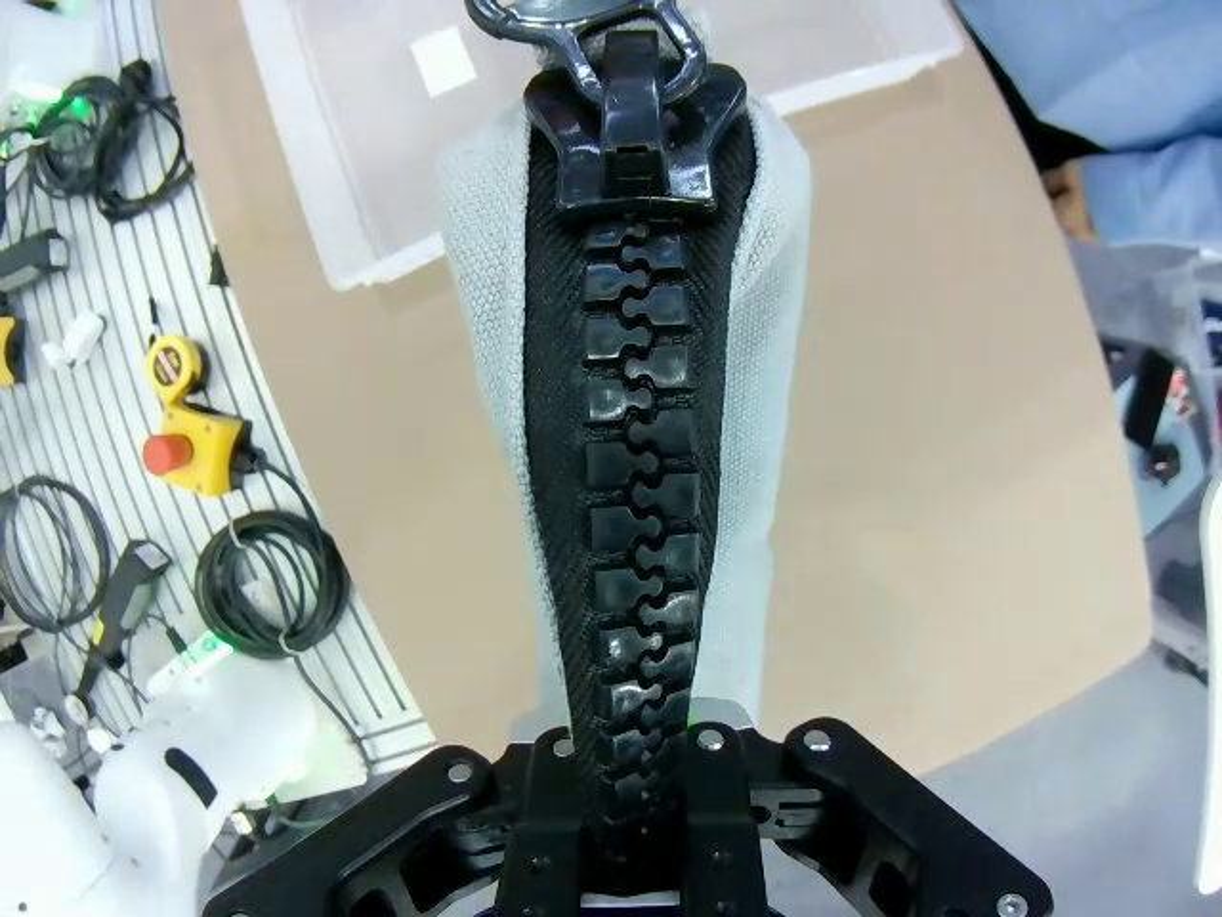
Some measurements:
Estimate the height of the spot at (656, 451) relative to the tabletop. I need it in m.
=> 0.379
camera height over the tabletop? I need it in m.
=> 0.466
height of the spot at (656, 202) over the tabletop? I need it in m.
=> 0.375
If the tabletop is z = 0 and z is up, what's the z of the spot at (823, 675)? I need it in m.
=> 0.000
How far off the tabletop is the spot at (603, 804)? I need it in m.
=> 0.382
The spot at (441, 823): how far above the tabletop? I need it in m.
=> 0.387
